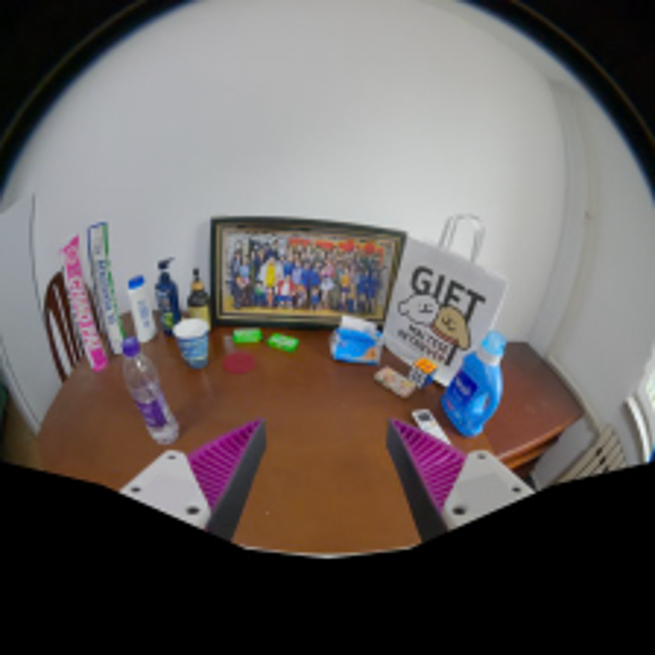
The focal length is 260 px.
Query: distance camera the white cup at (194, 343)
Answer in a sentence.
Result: Along the camera's viewing axis, the white cup at (194, 343) is 54.7 cm out.
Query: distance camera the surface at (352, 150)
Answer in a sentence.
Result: Along the camera's viewing axis, the surface at (352, 150) is 65.5 cm out.
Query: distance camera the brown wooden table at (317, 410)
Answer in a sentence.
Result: Along the camera's viewing axis, the brown wooden table at (317, 410) is 54.5 cm out.
